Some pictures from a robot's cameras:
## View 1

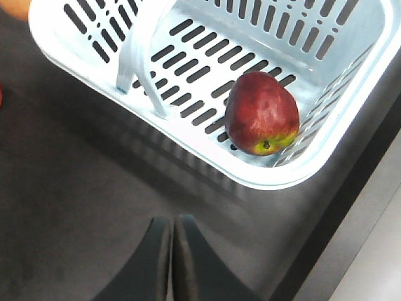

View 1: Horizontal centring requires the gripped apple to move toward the left.
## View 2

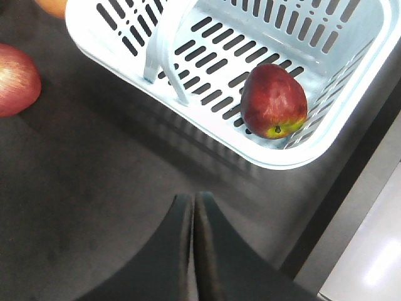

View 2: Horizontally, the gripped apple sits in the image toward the right.
